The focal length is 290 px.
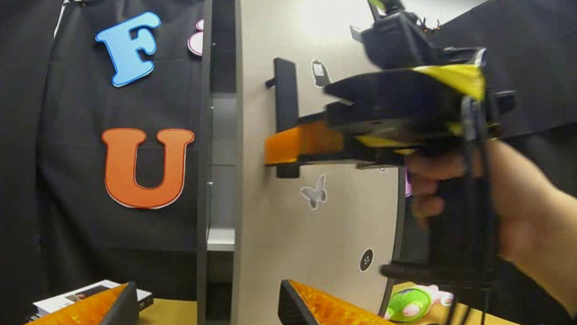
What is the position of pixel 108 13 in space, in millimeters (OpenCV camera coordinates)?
(-660, -679, 817)

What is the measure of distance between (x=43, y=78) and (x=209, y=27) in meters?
0.671

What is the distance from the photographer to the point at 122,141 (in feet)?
2.572

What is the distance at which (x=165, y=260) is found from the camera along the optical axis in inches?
29.73

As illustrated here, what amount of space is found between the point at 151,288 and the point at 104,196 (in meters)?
0.363

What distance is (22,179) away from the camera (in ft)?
1.882

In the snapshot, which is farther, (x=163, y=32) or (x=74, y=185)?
(x=163, y=32)

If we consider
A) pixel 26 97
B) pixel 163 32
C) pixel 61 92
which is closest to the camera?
pixel 26 97

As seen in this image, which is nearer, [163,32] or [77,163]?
[77,163]

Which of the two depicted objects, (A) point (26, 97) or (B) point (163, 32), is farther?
(B) point (163, 32)

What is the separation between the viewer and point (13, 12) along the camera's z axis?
47.4 cm

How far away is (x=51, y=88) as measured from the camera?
68.5 centimetres

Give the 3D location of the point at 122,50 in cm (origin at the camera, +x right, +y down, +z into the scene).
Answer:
(-57.2, -46.6, 83.6)

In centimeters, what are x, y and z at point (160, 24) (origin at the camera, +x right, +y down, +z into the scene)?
(-45.7, -60.6, 90.3)

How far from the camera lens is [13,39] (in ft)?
1.653

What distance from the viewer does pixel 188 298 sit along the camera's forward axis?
0.760 m

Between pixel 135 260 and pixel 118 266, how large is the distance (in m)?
0.069

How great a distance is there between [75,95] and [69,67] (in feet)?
0.420

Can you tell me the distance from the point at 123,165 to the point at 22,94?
0.435 metres

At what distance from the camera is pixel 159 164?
803mm

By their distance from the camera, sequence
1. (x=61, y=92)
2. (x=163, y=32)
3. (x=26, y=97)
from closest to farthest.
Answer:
1. (x=26, y=97)
2. (x=61, y=92)
3. (x=163, y=32)

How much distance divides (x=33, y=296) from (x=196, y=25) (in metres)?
1.253

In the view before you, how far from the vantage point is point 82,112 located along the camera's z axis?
0.744 metres
